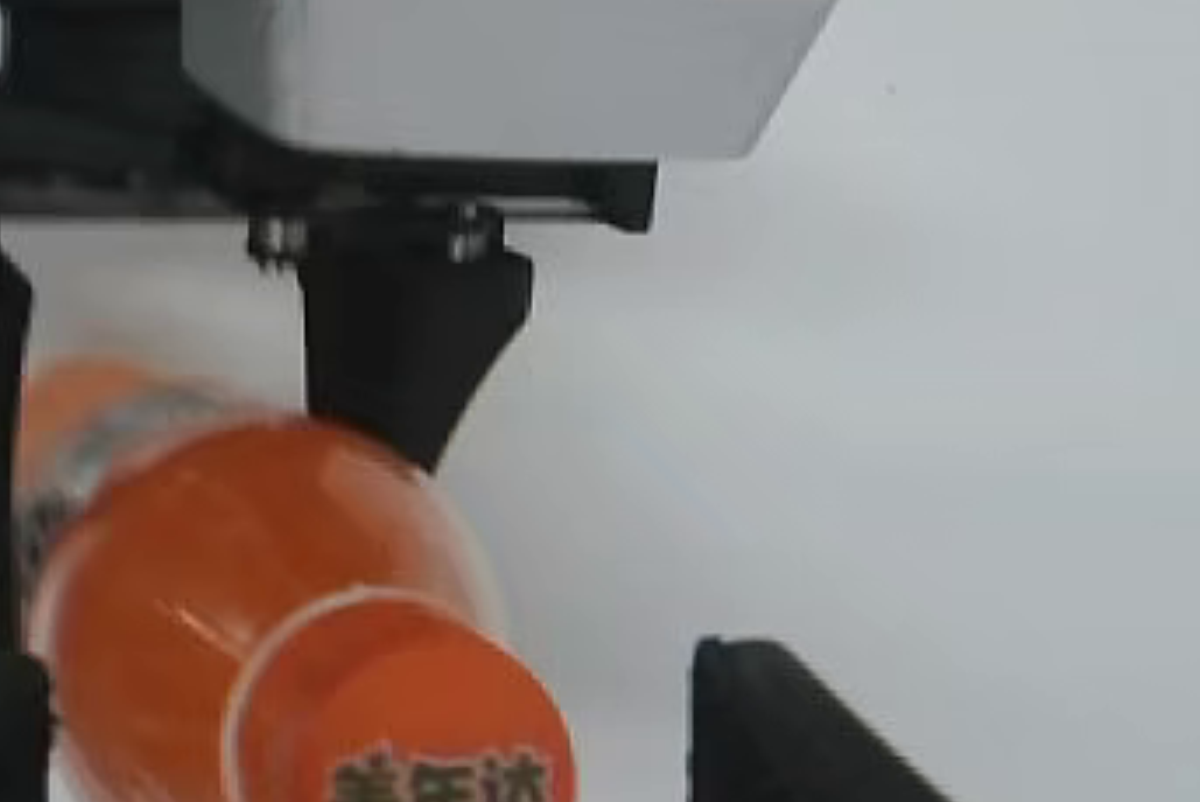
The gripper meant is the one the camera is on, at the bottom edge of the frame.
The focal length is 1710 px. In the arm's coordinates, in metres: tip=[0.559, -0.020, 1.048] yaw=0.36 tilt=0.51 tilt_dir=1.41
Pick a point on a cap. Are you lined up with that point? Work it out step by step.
Cap: at (414, 779)
Where the gripper would land: (247, 692)
Error right in the image ≈ 0.014 m
Error up in the image ≈ -0.008 m
Image right, in the arm's axes = (cos(yaw), sin(yaw)) = (cos(0.36), sin(0.36)) = (0.936, 0.352)
Image up, in the arm's axes = (-sin(yaw), cos(yaw)) = (-0.352, 0.936)
Move = error right * image right + error up * image up = 0.014 * (0.936, 0.352) + (-0.008) * (-0.352, 0.936) = (0.016, -0.003) m
Target = tip + move = (0.559, -0.020) + (0.016, -0.003) = (0.575, -0.023) m
Distance to move = sqrt(0.016^2 + (-0.003)^2) = 0.016 m
Lined up (within 0.02 m)? 0.016 < 0.02, so yes
